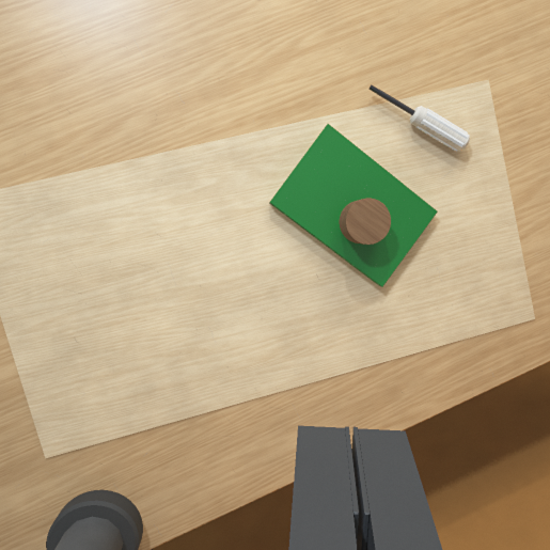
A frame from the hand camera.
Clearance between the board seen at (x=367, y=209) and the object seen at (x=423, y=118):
55 millimetres
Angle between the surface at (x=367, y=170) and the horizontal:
0°
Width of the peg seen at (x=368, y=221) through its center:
45 millimetres
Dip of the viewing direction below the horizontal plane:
83°
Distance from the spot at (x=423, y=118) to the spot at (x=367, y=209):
118 millimetres
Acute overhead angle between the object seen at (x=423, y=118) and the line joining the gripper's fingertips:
26°
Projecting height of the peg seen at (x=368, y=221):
31 millimetres
